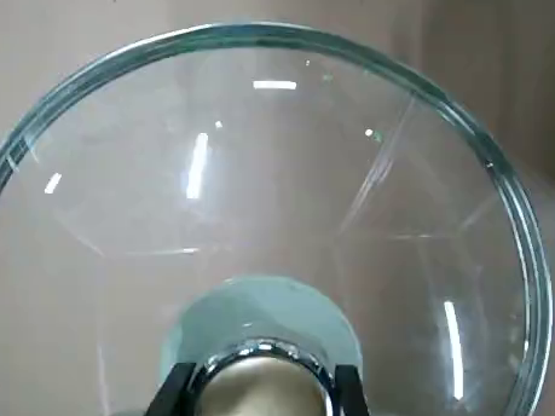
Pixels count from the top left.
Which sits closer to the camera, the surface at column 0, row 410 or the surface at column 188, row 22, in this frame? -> The surface at column 0, row 410
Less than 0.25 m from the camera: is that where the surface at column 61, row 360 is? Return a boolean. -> False
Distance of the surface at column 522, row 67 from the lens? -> 0.374 m
